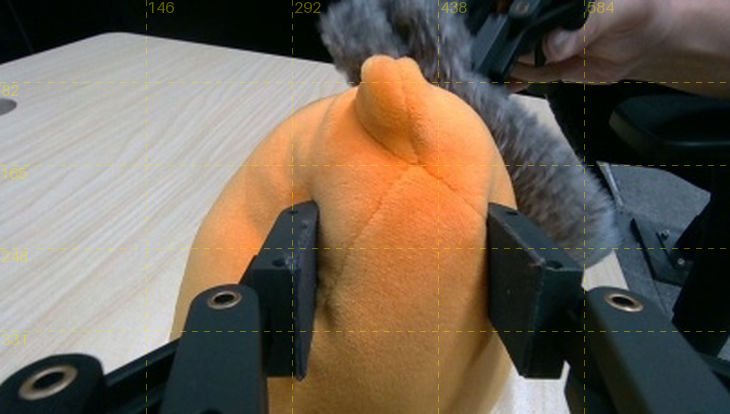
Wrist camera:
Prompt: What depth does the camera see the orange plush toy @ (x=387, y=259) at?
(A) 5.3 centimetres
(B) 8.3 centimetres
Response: B

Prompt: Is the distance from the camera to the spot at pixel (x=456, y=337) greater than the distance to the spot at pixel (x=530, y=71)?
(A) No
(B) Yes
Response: A

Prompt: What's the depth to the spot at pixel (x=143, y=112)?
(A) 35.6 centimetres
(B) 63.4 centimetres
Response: A

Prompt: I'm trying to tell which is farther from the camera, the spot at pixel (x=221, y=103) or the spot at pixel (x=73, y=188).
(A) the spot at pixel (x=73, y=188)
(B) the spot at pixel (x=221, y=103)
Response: B

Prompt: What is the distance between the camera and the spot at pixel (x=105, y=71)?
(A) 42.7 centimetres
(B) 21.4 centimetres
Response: A

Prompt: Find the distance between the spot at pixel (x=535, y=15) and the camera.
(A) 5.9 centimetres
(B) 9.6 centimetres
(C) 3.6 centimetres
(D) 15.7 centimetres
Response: D

